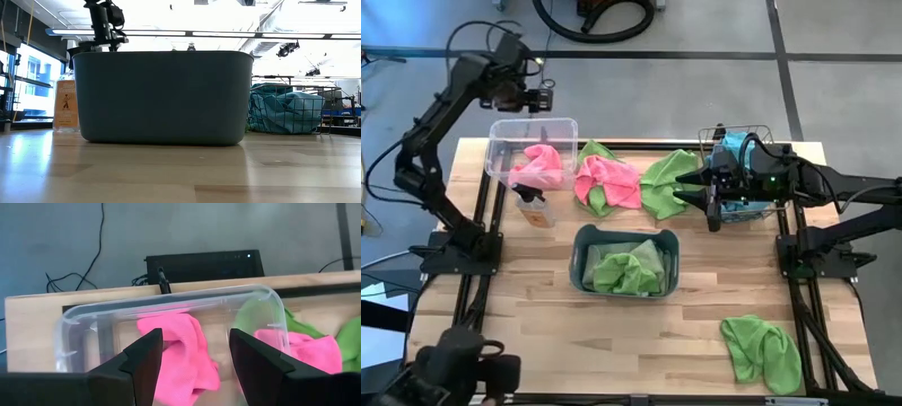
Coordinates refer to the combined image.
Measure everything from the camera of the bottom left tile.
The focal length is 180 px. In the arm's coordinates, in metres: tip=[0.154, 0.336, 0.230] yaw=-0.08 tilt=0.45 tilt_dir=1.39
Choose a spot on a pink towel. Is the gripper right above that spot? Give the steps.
Pink towel: pixel (180, 346)
Spot straight below the gripper: (183, 329)
Gap right in the picture ≈ -0.004 m
Gap up in the picture ≈ -0.026 m
Picture right, in the arm's axes = (cos(yaw), sin(yaw)) = (cos(-0.08), sin(-0.08)) = (0.997, -0.080)
Picture up, in the arm's axes = (-sin(yaw), cos(yaw)) = (0.080, 0.997)
Move = gap right × picture right + gap up × picture up = -0.004 × (0.997, -0.080) + (-0.026) × (0.080, 0.997) = (-0.006, -0.026) m
New position = tip + move = (0.154, 0.336) + (-0.006, -0.026) = (0.148, 0.310) m
Length of the move = √((-0.006)² + (-0.026)²) = 0.027 m
Lined up (within 0.02 m)? 0.027 ≥ 0.02, so no
